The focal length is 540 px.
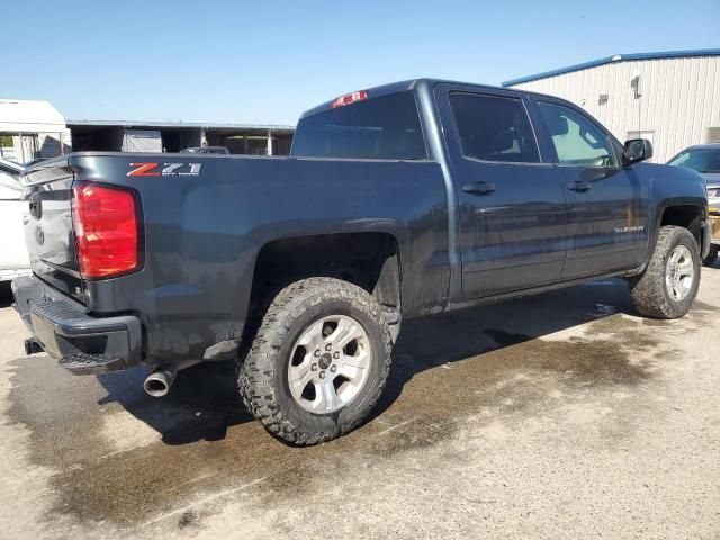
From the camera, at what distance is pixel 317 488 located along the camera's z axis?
2449 mm

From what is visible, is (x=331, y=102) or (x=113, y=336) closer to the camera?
(x=113, y=336)

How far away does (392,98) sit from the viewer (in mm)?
3590

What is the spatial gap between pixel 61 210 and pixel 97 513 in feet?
4.41

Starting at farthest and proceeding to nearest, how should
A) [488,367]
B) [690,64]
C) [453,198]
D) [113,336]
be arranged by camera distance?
[690,64]
[488,367]
[453,198]
[113,336]

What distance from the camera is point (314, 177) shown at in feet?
8.83

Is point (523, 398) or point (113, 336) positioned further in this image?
point (523, 398)

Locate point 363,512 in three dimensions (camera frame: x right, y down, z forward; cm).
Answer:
(2, 101, 226)

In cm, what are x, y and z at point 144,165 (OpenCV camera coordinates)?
(-89, -43, 223)

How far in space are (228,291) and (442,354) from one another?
2320 mm

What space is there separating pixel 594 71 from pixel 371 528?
1993cm

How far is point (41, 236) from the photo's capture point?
288 centimetres

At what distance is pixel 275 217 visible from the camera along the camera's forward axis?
254cm

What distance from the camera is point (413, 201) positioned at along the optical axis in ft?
10.0

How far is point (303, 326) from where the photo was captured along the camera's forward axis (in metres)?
2.69

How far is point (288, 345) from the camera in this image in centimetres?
264

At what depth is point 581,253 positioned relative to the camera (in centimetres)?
407

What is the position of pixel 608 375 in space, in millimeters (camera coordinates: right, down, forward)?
(1716, 728, 3756)

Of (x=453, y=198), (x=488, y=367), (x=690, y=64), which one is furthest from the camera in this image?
(x=690, y=64)

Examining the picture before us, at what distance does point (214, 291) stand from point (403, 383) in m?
1.76

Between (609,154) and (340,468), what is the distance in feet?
11.2

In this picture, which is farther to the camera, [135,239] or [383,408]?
[383,408]

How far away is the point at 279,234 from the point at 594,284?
553 cm
